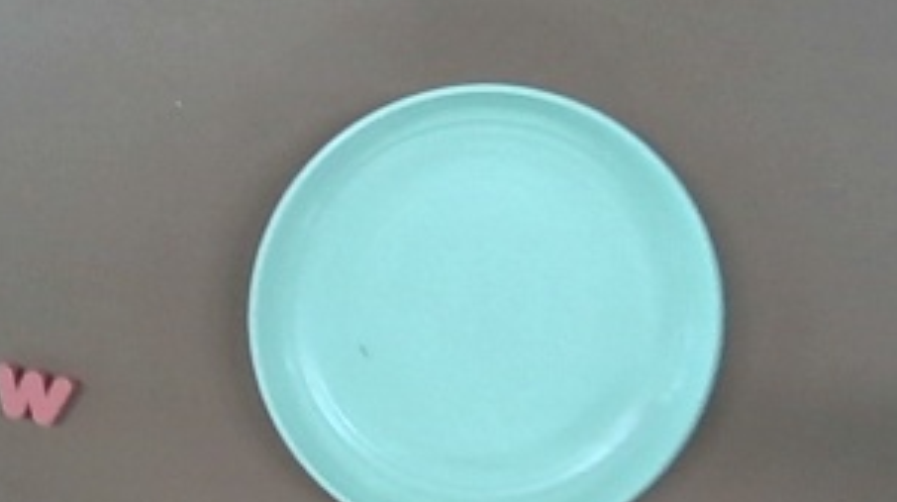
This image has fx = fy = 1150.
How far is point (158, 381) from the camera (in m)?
0.527
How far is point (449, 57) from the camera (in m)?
0.487
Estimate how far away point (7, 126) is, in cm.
50.5
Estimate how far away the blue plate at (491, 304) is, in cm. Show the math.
Real size ~ 19.8 cm
Opposite edges: (250, 317), (720, 317)
Apparent size = 720 - 250 = 470 px
Distance = focal length * real size / apparent size = 1150 * 19.8 / 470 = 48.4 cm
